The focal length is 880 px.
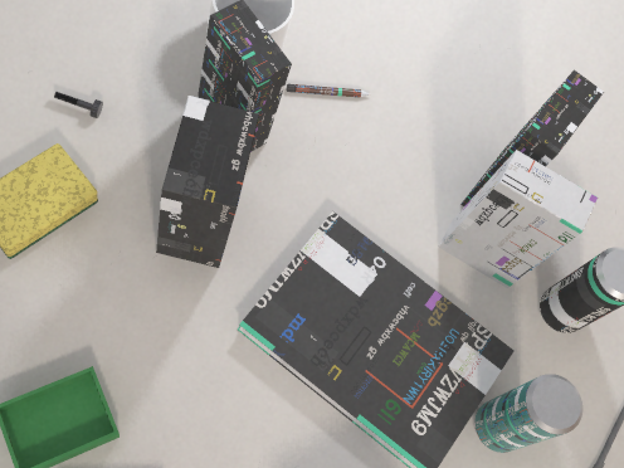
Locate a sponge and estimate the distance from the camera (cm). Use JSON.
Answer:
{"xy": [33, 200], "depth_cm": 87.3}

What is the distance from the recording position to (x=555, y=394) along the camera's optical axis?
79.1 centimetres

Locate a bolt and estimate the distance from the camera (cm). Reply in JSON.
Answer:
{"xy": [92, 107], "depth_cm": 93.0}

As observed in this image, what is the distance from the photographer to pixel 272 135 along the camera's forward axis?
98.0 cm

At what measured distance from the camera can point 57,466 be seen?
0.815 m

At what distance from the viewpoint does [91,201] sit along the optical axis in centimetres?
89.8

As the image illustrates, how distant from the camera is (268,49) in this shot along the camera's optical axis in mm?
821

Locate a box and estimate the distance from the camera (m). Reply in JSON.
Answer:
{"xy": [204, 180], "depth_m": 0.766}

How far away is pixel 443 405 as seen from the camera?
34.91 inches

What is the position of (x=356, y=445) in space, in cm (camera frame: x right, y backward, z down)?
(4.4, -87.6, 20.8)

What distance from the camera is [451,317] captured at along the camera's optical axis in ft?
3.024

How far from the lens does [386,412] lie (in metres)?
0.873
